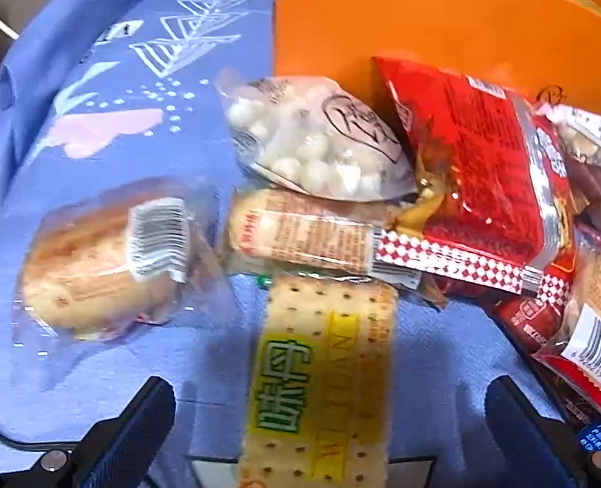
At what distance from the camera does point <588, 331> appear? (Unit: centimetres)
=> Roughly 9.7cm from the viewpoint.
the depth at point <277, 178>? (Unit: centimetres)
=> That's 15.9cm.
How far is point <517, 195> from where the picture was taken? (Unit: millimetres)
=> 125mm from the camera.
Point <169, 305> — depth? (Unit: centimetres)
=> About 13.0cm.
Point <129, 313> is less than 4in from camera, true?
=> No
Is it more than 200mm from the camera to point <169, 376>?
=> No
